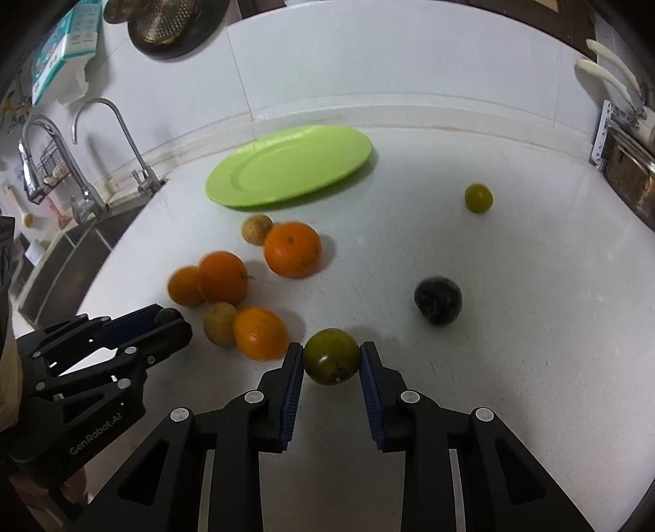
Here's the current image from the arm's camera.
Q1. camera to pixel [441, 251] distance pls
A1. About 7.2 inches.

Q2. What depth does the camera see the green-brown round fruit at [332, 356] at?
A2. I'd say 4.2 inches.

Q3. If you stretched a string from the green-brown round fruit at [332, 356] straight to pixel [346, 456], how long would it be?
A3. Approximately 2.3 inches.

